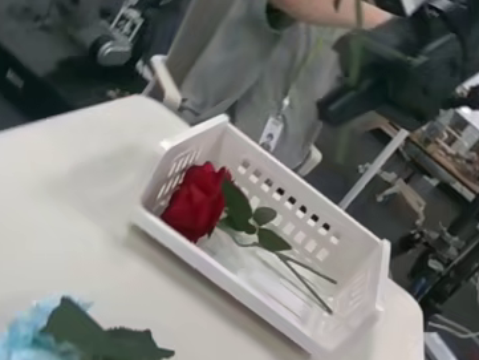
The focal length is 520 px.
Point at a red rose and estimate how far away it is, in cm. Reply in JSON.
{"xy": [201, 201], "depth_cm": 71.3}
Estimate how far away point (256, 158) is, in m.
0.885
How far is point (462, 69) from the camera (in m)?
0.461
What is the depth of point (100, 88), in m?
2.254
